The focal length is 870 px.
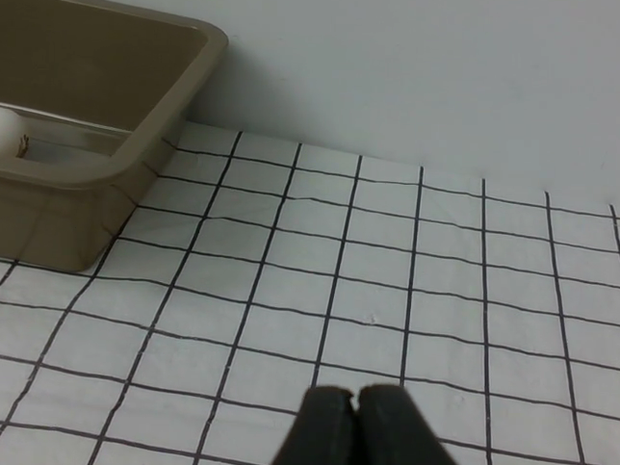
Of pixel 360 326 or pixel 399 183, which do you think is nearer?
pixel 360 326

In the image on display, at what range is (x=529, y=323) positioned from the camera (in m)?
0.548

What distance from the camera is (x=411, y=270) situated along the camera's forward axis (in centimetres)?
57.9

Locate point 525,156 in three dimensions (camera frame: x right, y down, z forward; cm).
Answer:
(16.4, -5.8, 66.3)

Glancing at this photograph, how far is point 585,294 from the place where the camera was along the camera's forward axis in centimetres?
57.9

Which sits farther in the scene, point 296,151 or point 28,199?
point 296,151

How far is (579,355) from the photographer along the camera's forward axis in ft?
1.737

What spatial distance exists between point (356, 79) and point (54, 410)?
334mm

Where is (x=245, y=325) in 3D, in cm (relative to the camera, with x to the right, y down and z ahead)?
(-3.8, 5.5, 51.9)

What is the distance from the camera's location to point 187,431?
450 mm

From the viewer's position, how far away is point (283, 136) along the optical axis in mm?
698

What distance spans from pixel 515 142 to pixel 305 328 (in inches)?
9.58

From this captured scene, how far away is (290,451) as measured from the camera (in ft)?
0.314

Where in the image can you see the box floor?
[58,150]

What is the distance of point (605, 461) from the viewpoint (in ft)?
1.520

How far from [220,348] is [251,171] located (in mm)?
191

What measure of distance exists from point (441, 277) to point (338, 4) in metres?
0.210

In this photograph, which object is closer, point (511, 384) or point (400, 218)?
point (511, 384)
